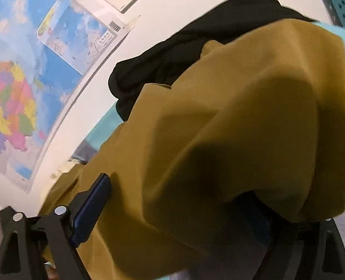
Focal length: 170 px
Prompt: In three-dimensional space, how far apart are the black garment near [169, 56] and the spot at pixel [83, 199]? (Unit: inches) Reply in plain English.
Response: distance from the black garment near [169, 56] to the spot at pixel [83, 199] is roughly 10.1 inches

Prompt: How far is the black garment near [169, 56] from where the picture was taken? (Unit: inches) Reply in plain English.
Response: Relative to the camera, the black garment near [169, 56] sits at a depth of 10.3 inches.

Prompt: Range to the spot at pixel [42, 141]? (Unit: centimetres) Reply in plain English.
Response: The range from the camera to the spot at pixel [42, 141] is 47.0 centimetres.

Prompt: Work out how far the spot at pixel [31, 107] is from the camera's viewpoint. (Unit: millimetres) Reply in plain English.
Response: The camera sees the spot at pixel [31, 107] at a depth of 396 millimetres.

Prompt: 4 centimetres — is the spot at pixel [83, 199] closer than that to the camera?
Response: No.

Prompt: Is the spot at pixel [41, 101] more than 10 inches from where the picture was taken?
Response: Yes.

